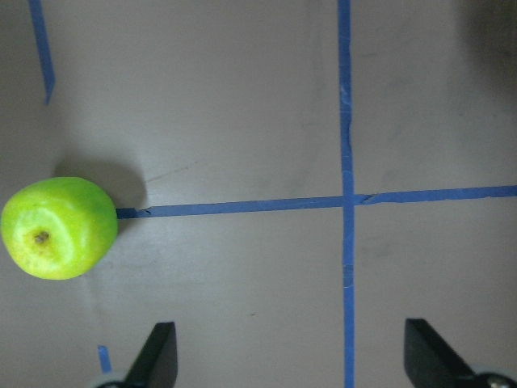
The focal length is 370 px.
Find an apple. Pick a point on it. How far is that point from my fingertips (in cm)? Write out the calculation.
Where the fingertips would meet: at (288, 331), depth: about 16.0 cm
Apple: at (58, 226), depth: about 27.7 cm
Forward = object depth - fingertip depth = 27.7 - 16.0 = 11.7 cm
Right of the fingertips: about -16.3 cm
Down from the fingertips: about -3.4 cm
Distance = sqrt(forward^2 + right^2 + down^2) = sqrt(11.7^2 + (-16.3)^2 + (-3.4)^2) = 20.4 cm
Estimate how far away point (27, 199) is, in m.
0.276
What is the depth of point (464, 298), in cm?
35.0
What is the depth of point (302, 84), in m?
0.302
